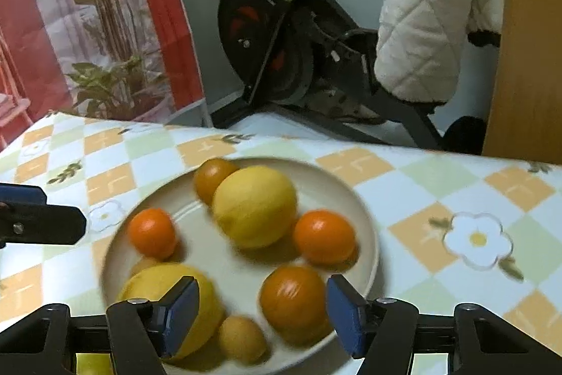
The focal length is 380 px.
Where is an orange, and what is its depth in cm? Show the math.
Position in the image: (323, 234)
Edge pixels: (292, 236), (355, 236)
Span in pixels = 355 - 292 = 63 px
Actual span ≈ 4.2 cm
Distance from the camera = focal length × actual span / span in pixels = 380 × 4.2 / 63 = 25.3 cm
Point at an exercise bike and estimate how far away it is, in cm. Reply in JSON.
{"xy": [286, 34], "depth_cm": 108.3}
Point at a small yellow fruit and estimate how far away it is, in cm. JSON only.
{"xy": [242, 338], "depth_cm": 20.2}
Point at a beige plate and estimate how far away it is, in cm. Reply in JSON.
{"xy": [239, 276], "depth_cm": 26.2}
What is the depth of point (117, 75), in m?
0.952
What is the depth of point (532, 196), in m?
0.272
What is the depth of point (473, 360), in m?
0.061
